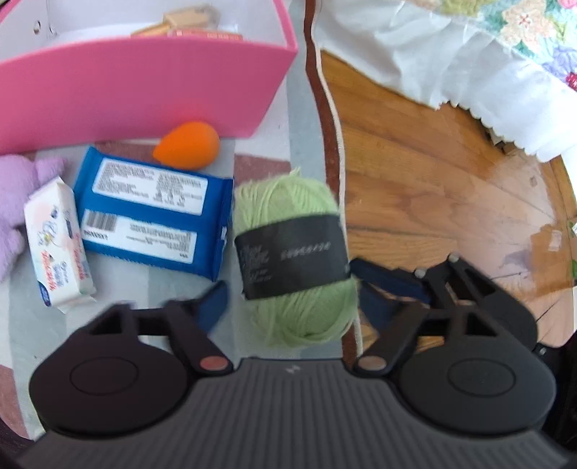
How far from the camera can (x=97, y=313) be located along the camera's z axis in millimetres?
153

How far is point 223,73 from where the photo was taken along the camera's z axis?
0.160 m

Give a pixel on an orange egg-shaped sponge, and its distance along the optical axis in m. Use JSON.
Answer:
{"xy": [188, 144], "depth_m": 0.188}

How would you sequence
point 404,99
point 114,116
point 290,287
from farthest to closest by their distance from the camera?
point 404,99, point 114,116, point 290,287

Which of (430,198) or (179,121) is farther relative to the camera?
(430,198)

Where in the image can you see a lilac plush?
[14,202]

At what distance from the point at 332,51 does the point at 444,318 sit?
0.415 meters

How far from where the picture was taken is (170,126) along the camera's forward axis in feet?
0.653

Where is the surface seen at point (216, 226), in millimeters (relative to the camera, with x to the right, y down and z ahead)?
(-56, 1, 198)

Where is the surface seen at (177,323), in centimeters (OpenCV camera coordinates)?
(-3.6, 3.1, 7.6)

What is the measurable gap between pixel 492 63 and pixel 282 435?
660 millimetres

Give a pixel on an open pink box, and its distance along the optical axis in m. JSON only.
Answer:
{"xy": [144, 90], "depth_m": 0.151}

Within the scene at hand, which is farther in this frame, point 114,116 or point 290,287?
point 114,116

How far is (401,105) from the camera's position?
1.299ft

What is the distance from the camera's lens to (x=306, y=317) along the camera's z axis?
14.7 centimetres

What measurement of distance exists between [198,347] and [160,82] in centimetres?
16.7

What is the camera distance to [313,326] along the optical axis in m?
0.149

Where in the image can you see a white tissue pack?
(58, 245)

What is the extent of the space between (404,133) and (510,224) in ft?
1.229

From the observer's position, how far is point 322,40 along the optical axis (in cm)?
35.5

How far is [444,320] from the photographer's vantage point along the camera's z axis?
0.256 ft

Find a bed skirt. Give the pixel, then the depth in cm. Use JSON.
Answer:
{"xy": [433, 54], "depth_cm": 34.2}

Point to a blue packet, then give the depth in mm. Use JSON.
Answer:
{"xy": [152, 213], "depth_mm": 179}
